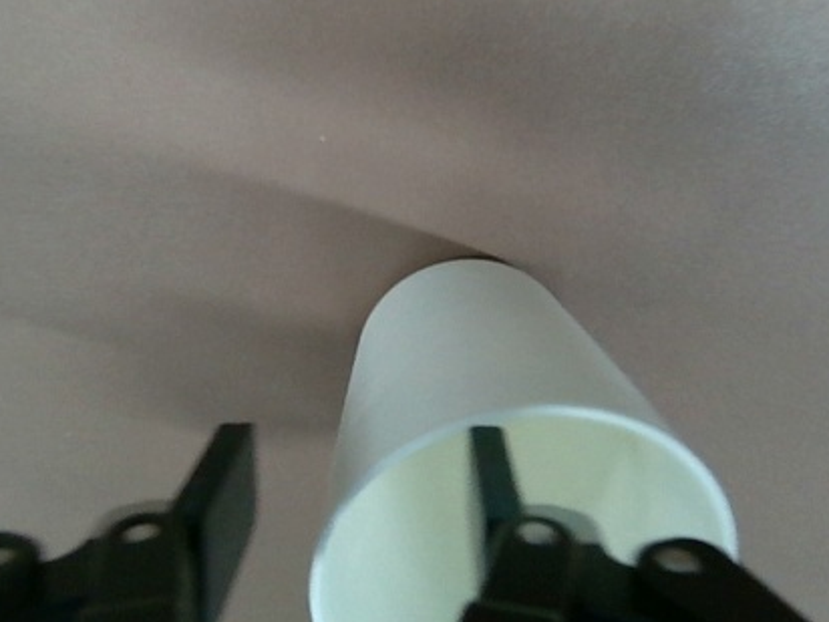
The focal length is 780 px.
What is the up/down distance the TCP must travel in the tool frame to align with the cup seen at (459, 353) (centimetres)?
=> Up 3.2 cm
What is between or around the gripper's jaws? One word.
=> Cup
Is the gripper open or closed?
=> The gripper is open.
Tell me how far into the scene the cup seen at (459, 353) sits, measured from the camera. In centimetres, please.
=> 15.6 cm
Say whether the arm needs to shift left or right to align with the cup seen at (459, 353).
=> Right
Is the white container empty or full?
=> It looks empty.
